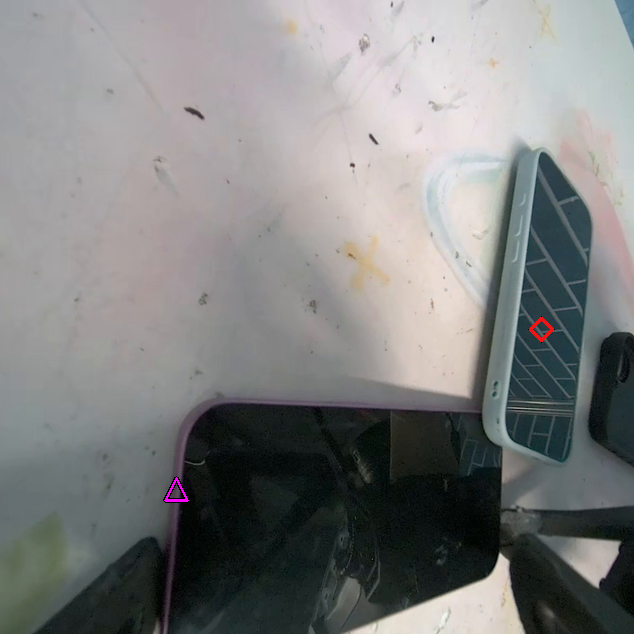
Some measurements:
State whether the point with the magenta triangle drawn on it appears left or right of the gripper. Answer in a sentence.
Relative to the gripper, the point with the magenta triangle drawn on it is on the left.
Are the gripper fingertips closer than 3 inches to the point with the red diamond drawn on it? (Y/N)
N
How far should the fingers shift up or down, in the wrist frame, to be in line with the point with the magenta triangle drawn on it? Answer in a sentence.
In the gripper frame, the point with the magenta triangle drawn on it's up/down displacement from the approach line is 0.4 inches up.
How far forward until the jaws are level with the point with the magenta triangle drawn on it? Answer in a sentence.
The forward offset of the point with the magenta triangle drawn on it from the gripper's fingertips along the gripper's axis is 0.4 inches.
